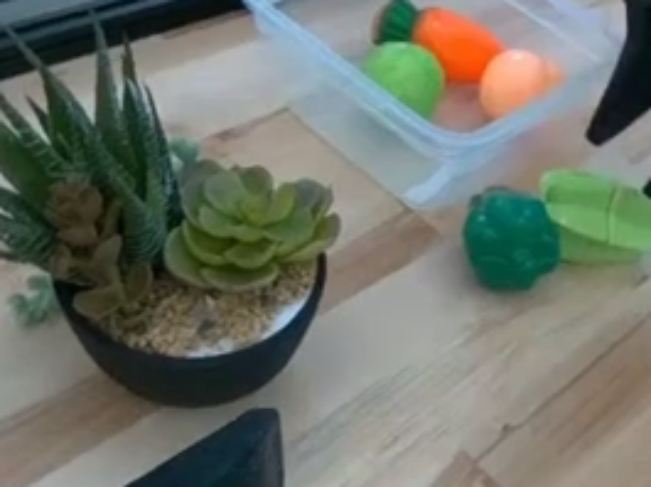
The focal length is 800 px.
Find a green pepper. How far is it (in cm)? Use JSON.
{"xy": [509, 232], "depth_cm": 38.2}
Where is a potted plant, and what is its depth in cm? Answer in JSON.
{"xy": [178, 244], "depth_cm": 28.6}
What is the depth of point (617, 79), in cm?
42.2
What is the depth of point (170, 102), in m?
0.449
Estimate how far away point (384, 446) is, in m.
0.337
